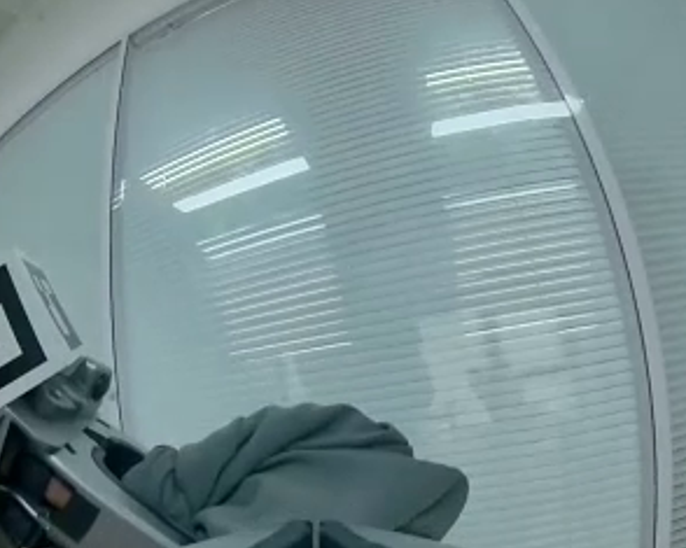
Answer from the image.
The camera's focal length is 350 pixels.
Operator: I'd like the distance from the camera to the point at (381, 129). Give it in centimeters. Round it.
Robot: Around 75 centimeters.
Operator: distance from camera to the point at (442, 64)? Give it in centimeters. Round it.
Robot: Somewhere near 76 centimeters.
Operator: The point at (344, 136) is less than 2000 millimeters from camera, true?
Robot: Yes
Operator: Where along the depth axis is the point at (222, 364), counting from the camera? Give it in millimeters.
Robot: I'd estimate 687 millimeters.
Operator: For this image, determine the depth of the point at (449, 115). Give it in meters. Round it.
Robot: Its depth is about 0.72 meters.
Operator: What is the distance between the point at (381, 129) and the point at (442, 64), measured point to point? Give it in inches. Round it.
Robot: I'd say 9 inches.
